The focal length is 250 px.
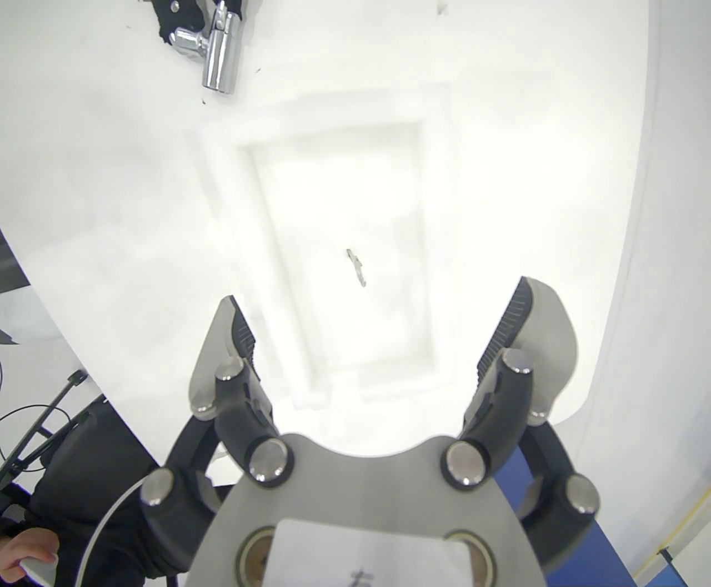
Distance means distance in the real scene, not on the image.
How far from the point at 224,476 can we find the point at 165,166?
1.520 feet

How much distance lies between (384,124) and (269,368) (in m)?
0.306

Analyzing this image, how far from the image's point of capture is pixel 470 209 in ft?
0.821

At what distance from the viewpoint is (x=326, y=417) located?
364 millimetres

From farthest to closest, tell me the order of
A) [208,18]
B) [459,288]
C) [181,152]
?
[459,288]
[181,152]
[208,18]

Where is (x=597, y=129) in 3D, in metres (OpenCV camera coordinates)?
(0.203, -0.133, 0.228)

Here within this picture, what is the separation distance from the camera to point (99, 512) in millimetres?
506

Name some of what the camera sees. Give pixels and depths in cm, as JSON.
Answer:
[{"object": "small metal key", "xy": [357, 268], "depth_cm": 26.7}, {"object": "shiny lock cylinder", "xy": [219, 56], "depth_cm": 18.1}, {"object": "tray", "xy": [221, 165], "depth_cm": 21.6}]

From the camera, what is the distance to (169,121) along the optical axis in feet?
0.649

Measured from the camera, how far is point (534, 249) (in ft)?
0.909

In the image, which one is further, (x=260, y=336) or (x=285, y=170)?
(x=260, y=336)

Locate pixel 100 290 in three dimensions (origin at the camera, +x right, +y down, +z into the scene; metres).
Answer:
(-0.272, 0.016, 0.244)

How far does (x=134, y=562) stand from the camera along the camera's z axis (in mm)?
550

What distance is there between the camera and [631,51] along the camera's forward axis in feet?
0.667

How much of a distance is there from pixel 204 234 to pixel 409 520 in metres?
0.270

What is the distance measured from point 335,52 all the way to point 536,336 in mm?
235

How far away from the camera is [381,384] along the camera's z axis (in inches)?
13.56

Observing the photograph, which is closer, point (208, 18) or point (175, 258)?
point (208, 18)
